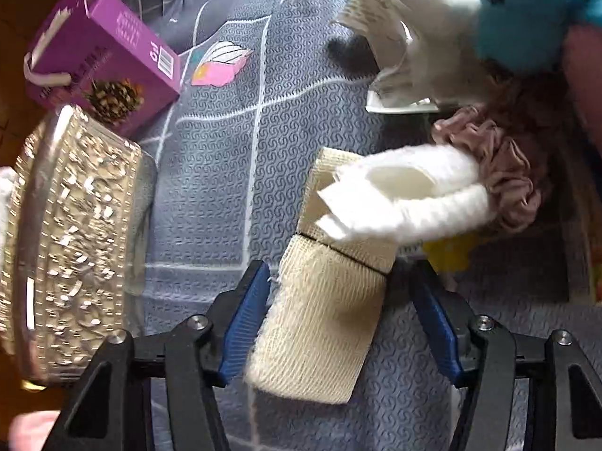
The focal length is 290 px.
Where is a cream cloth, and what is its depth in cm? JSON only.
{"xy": [312, 345], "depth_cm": 9.5}
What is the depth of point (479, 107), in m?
0.097
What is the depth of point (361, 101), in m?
0.158
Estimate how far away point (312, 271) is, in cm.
10.5
